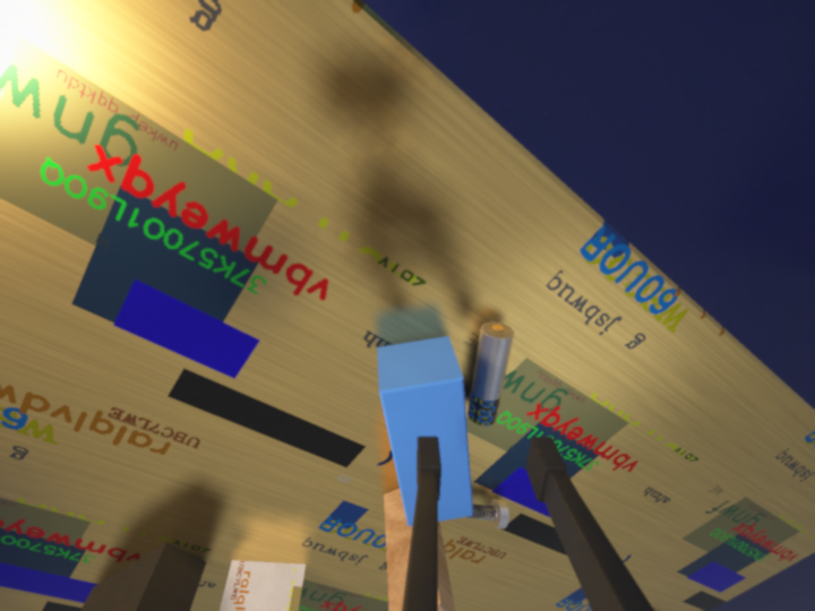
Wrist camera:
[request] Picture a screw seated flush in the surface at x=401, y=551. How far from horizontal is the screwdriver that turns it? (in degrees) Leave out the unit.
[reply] 0
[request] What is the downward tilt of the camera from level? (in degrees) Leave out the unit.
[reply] 61
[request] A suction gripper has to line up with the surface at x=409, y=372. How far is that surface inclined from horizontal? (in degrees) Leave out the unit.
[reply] 90
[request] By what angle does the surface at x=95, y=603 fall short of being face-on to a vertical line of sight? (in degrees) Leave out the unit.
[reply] 90
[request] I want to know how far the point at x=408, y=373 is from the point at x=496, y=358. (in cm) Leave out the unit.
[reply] 4.0
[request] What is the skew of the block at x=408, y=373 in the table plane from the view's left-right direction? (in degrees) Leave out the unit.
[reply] 83
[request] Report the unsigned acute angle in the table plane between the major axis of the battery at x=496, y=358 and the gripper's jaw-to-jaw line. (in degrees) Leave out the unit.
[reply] 88
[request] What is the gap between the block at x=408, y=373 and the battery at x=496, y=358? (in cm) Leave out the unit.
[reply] 0.5
